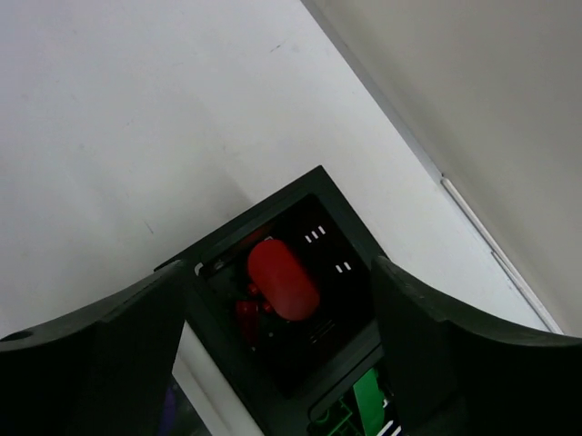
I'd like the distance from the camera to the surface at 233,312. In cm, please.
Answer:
28 centimetres.
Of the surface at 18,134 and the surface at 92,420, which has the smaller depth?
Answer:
The surface at 92,420.
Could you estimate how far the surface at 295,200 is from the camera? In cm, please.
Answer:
20 centimetres.
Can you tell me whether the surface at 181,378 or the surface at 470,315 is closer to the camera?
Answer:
The surface at 470,315.
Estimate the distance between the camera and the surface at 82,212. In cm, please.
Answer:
28 centimetres.
